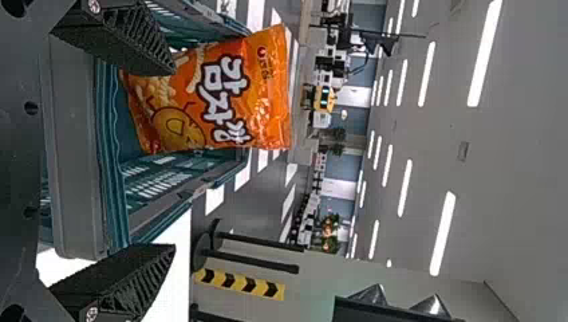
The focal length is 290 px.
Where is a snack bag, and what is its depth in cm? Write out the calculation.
Location: (213, 106)
Opposite edges: (129, 93), (287, 86)
Size in the image = √((287 − 129)² + (93 − 86)²) = 158 px
Physical size ≈ 21.1 cm
Distance = focal length × physical size ÷ size in the image = 290 × 21.1 ÷ 158 = 38.7 cm
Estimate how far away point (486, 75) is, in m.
3.395
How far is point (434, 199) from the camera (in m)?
4.451
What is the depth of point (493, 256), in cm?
276.2
